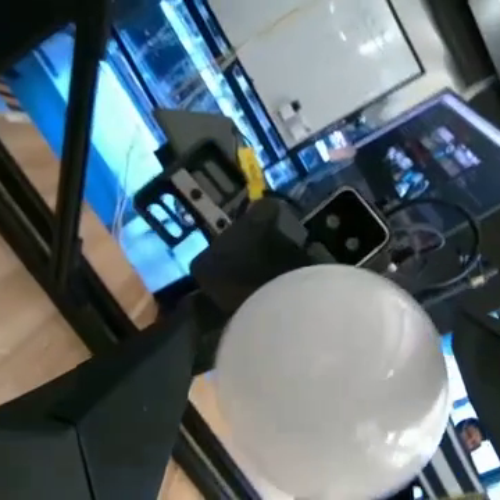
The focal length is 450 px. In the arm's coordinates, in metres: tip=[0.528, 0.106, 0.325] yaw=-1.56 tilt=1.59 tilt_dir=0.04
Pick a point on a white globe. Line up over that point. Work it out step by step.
White globe: at (327, 368)
Where the gripper would land: (316, 333)
Error right in the picture ≈ 0.008 m
Error up in the picture ≈ -0.005 m
Picture right, in the arm's axes = (cos(yaw), sin(yaw)) = (cos(-1.56), sin(-1.56)) = (0.011, -1.000)
Picture up, in the arm's axes = (-sin(yaw), cos(yaw)) = (1.000, 0.011)
Move = error right * picture right + error up * picture up = 0.008 * (0.011, -1.000) + (-0.005) * (1.000, 0.011) = (-0.005, -0.008) m
Goal = tip + move = (0.528, 0.106) + (-0.005, -0.008) = (0.523, 0.098) m
Length of the move = sqrt((-0.005)^2 + (-0.008)^2) = 0.009 m
Lined up before the move (within 0.02 m)? 0.009 < 0.02, so yes
